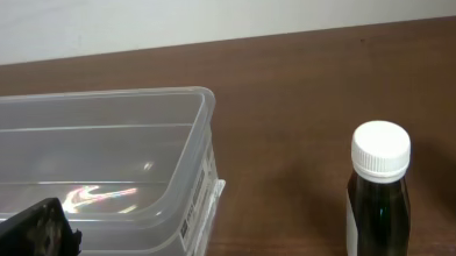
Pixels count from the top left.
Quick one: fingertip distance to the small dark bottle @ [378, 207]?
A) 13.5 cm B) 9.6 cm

A)

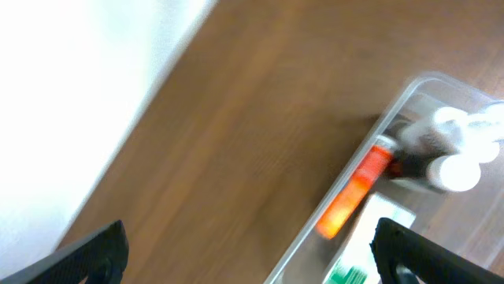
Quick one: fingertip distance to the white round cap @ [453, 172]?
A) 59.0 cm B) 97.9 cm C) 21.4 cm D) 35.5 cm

C)

